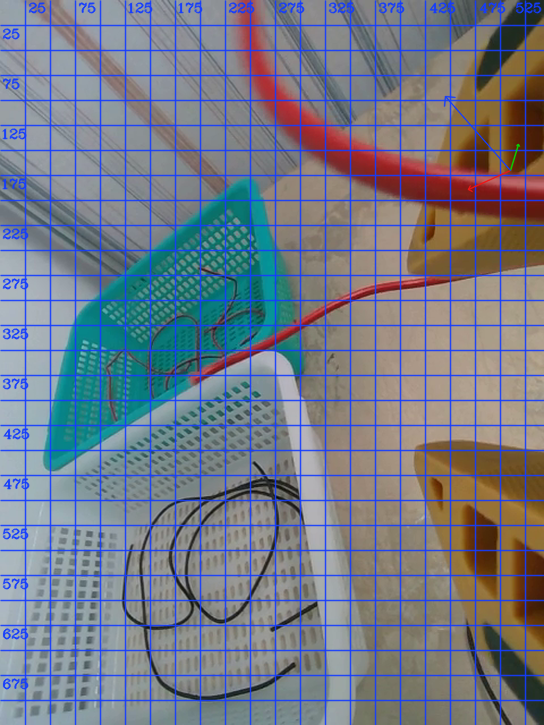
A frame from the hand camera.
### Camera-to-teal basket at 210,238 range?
56.7 cm.

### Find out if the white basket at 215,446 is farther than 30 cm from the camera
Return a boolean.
True

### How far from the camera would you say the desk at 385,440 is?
37.4 cm.

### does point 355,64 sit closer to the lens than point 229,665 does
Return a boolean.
False

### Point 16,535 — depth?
53.0 cm.

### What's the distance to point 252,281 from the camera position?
59.1 cm.

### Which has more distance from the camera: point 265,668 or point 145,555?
Point 145,555.

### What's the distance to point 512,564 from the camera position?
5.9 cm.

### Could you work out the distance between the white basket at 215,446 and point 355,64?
58.0 cm.

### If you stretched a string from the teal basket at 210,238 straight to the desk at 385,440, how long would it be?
34.5 cm.

